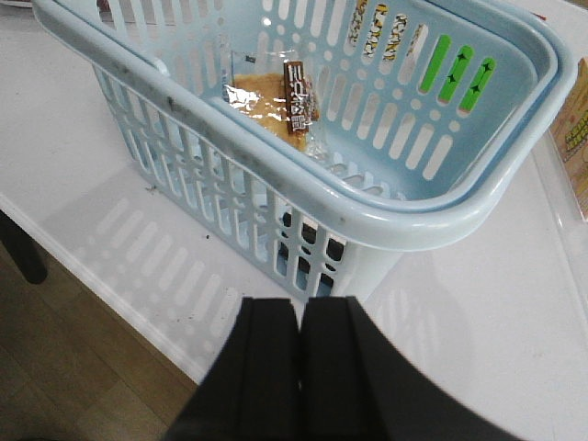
In terms of distance to the camera, which is greater: pixel (16, 275) or pixel (47, 405)?
Answer: pixel (16, 275)
Which one's further back, pixel (250, 335) or pixel (168, 405)?
Answer: pixel (168, 405)
Taking 0.6 meters as the threshold, is pixel (37, 234) beyond it from the camera? (Y/N)
Answer: N
Depth reading at pixel (413, 62) (m)? No need to be exact. Number only.
Answer: 0.38
So how far away from us is pixel (279, 341) in this picture (m)? No need to be exact. Number only.
Answer: 0.09
